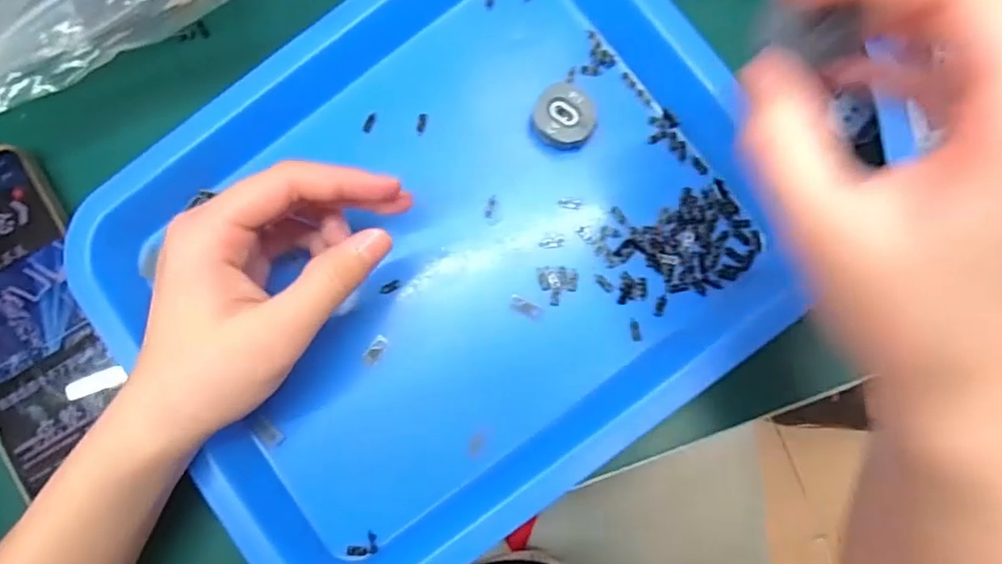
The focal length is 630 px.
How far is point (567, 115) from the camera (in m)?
0.283
